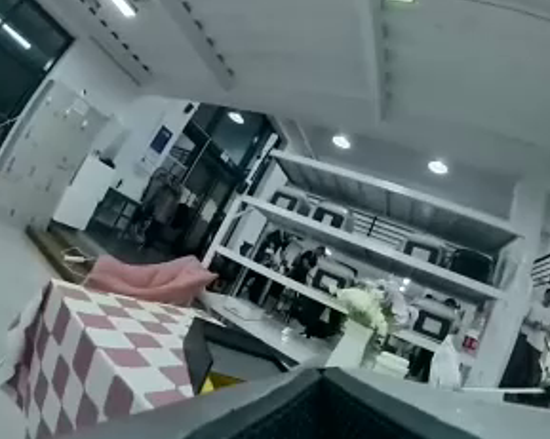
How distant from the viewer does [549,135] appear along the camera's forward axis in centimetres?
173.6

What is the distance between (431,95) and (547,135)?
3.562ft

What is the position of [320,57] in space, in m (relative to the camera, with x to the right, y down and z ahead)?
(0.398, -1.536, 2.496)

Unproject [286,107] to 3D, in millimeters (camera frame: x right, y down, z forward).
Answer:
(112, -1291, 3188)

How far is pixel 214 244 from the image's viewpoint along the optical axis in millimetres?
2142

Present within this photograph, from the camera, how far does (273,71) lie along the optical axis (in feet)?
9.937

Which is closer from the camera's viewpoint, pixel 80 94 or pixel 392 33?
pixel 392 33

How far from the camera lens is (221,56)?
10.471 feet

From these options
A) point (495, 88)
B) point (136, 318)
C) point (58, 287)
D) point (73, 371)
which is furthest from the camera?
point (495, 88)

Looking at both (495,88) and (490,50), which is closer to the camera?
(490,50)

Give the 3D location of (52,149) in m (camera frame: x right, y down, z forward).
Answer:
(-2.956, -0.932, 3.351)

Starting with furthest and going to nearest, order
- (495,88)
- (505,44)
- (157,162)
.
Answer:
(157,162) → (495,88) → (505,44)

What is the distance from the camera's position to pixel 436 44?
1.726 metres

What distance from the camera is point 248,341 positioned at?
72.0 centimetres

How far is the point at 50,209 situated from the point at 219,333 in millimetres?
4170

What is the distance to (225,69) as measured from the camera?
11.056 feet

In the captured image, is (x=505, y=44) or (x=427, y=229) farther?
(x=427, y=229)

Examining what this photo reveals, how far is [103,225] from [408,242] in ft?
15.452

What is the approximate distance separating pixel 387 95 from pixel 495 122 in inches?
40.86

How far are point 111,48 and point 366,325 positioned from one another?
15.924ft

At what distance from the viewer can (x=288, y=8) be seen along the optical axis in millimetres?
2112

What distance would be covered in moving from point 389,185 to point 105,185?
4037 millimetres

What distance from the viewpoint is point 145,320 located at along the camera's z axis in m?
0.741
